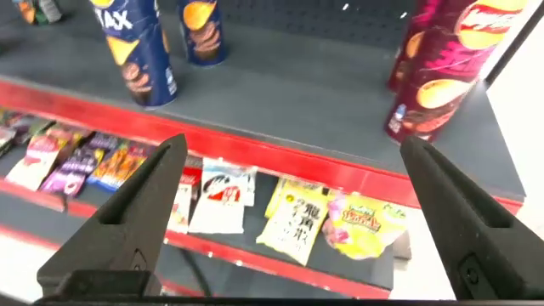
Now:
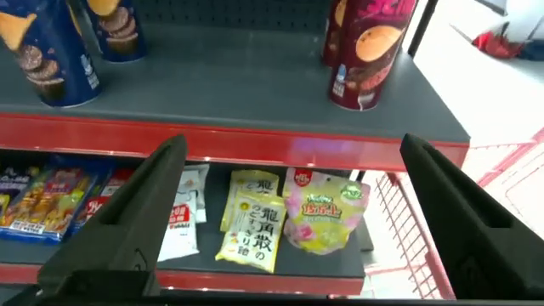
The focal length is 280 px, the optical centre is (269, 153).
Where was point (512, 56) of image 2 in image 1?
out of view
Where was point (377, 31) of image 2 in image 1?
[443, 83]
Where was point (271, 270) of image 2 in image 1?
[304, 262]
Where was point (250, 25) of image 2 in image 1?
[322, 34]
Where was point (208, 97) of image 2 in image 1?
[271, 113]
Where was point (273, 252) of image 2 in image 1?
[308, 246]
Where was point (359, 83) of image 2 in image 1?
[415, 125]
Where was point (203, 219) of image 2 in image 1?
[251, 203]
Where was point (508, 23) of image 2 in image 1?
out of view
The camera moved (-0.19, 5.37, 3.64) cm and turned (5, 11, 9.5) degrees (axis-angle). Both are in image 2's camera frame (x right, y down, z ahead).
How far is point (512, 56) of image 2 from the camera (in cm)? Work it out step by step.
Match in image 1: out of view, so can't triangulate
Depth by eye: about 312.3 cm
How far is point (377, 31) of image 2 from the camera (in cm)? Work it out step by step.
Match in image 1: (443, 83)
Lens distortion: small
Without the rotation = (443, 83) rotated by (-5, -11, -9.5) degrees = (363, 93)
Parallax in y = 93 - 31 = 62 px
Pixels from centre = 93 - 153 = -60 px
Depth = (focal length * move down - pixels from centre * move ahead) / parallax = (280 * 5.37 - (-60) * 3.64) / 62 = (1503.6 - (-218.4)) / 62 = 1722 / 62 = 27.8 cm
